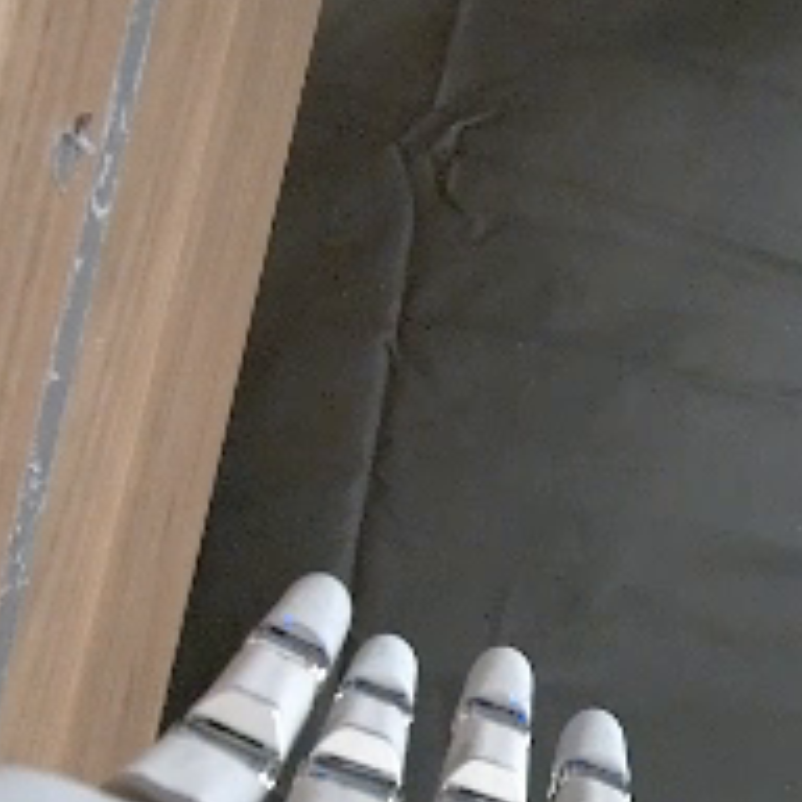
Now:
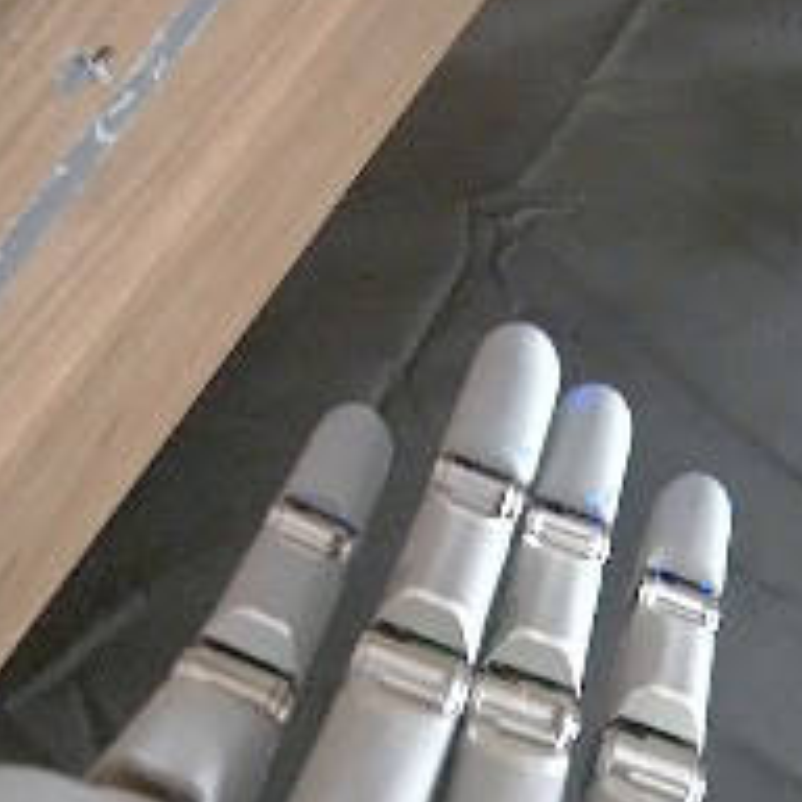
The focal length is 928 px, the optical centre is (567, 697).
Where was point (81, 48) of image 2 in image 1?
[63, 124]
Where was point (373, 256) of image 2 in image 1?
[329, 238]
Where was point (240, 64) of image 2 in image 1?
[179, 86]
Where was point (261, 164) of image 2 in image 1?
[217, 186]
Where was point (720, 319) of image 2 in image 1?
[682, 148]
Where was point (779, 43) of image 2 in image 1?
out of view
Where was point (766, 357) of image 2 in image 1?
[740, 166]
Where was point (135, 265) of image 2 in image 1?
[152, 335]
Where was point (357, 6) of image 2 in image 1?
out of view
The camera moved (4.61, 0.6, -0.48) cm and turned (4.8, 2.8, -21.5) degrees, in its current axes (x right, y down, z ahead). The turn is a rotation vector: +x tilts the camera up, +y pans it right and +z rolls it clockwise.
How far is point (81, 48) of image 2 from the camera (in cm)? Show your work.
Same point in image 1: (63, 124)
Lens distortion: small, but non-square pixels can throw off triangulation
Estimated depth ~ 25.7 cm
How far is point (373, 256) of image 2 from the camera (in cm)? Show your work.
Same point in image 1: (329, 238)
Lens distortion: small, but non-square pixels can throw off triangulation
Estimated depth ~ 59.1 cm
